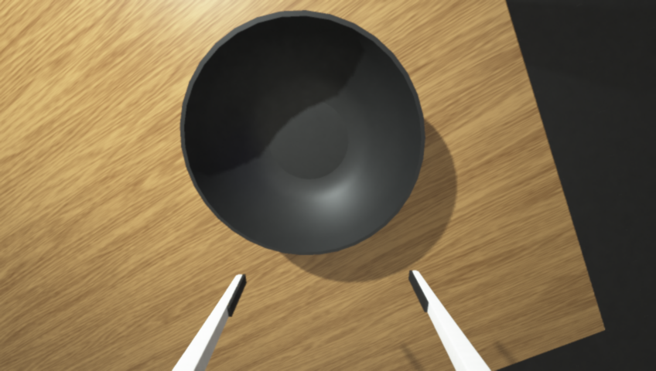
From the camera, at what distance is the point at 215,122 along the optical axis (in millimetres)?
197

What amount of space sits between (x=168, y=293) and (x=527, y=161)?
424 millimetres

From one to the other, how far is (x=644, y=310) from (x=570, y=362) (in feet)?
1.553

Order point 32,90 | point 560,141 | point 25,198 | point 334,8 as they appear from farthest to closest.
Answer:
point 560,141 > point 25,198 > point 32,90 > point 334,8

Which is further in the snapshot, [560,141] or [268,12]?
[560,141]

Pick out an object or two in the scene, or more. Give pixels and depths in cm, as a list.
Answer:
- bowl [302, 132]: 22.8 cm

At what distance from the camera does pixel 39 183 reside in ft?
0.814

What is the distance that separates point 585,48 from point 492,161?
1.105 m

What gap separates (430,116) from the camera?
22.7 centimetres

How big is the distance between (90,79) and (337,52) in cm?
22.1

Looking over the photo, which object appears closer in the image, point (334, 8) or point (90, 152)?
point (334, 8)

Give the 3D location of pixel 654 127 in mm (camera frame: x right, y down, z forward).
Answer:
(1306, -231, 977)

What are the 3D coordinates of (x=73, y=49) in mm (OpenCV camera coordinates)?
(-217, -116, 208)

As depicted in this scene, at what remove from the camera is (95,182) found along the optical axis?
24.8 centimetres

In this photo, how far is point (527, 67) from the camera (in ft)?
2.962

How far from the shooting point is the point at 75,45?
0.679ft

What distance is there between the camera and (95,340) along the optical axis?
32.2 centimetres

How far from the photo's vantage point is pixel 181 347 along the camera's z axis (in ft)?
1.070
